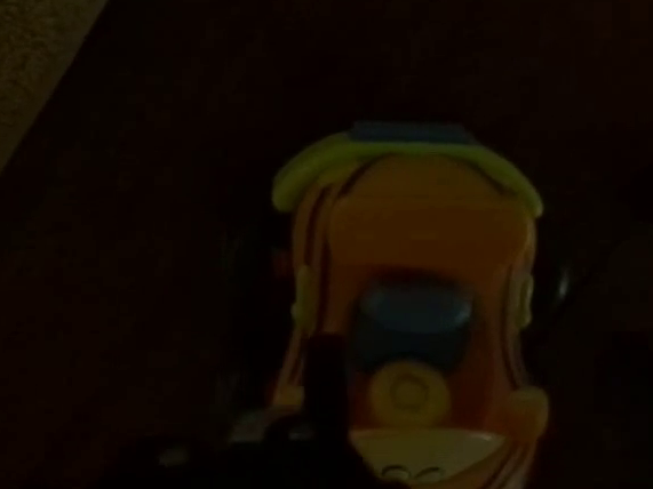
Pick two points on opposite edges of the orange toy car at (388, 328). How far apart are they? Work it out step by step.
Physical span ≈ 5.9 cm
Opposite edges: (291, 328), (521, 330)
Span in pixels = √((521 - 291)² + (330 - 328)²) = 230 px
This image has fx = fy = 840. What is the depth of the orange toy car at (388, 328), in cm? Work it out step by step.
Depth = focal length · physical span / span in pixels = 840 · 5.9 / 230 = 21.5 cm
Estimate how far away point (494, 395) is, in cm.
21.4
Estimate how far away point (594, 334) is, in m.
0.272
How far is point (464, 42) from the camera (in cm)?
24.1
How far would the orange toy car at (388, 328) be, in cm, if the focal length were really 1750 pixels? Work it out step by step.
Depth = focal length · physical span / span in pixels = 1750 · 5.9 / 230 = 44.9 cm
